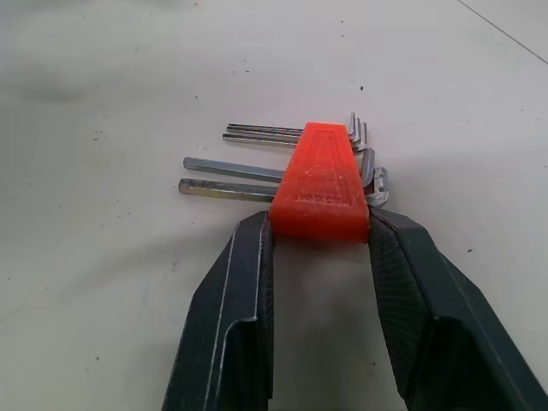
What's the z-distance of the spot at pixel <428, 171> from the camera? 4.3 inches from the camera.
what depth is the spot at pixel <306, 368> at The spot at pixel <306, 368> sits about 3.0 inches away.
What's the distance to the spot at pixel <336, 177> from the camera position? It's 4.3 inches away.
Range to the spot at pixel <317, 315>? Depth: 3.3 inches.
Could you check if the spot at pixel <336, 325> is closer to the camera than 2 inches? no
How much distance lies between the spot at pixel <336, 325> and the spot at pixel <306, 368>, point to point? Best guess: 0.5 inches.
